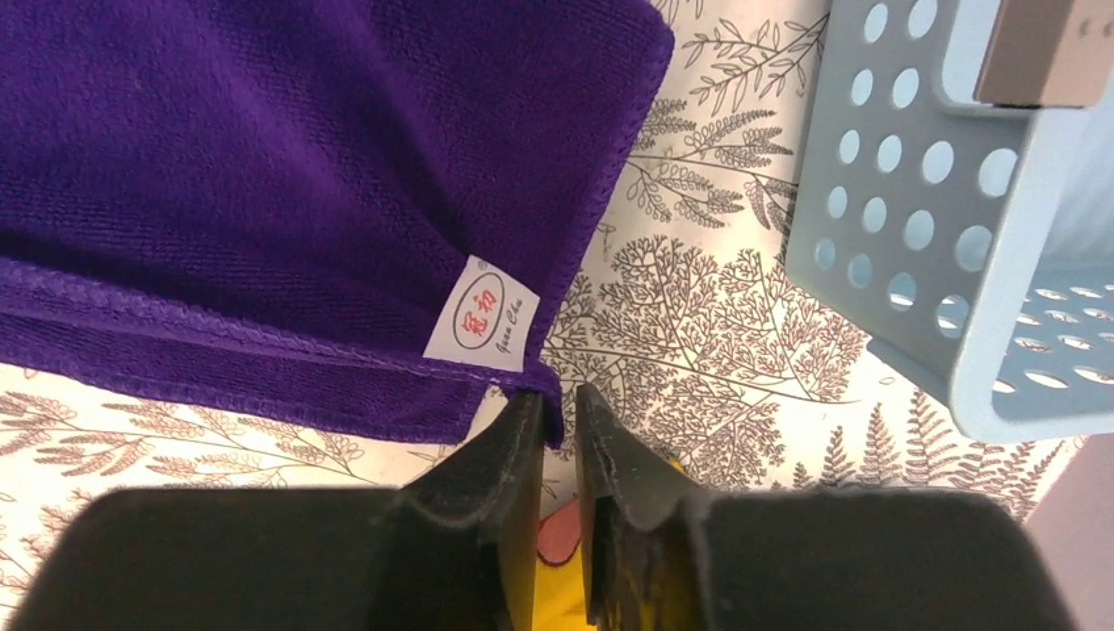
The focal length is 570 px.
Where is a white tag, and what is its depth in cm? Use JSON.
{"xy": [481, 329], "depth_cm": 15.5}
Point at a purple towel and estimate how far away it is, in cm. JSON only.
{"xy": [272, 157], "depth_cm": 14.1}
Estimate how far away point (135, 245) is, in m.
0.143
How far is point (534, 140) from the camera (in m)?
0.152
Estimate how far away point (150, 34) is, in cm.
12.6
